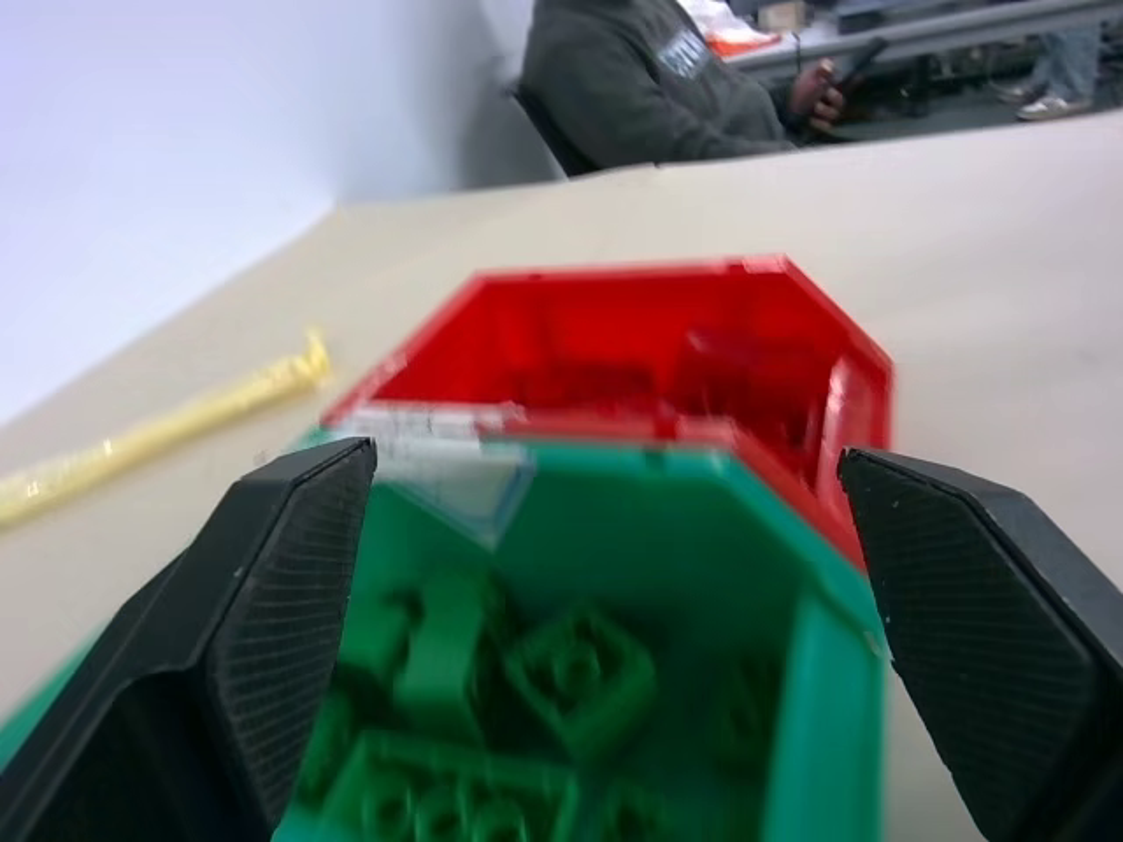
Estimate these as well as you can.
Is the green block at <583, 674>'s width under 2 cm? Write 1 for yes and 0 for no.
0
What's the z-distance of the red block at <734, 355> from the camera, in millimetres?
286 mm
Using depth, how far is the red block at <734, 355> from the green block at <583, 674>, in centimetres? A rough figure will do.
15 cm
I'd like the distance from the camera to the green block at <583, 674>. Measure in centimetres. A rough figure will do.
19 cm
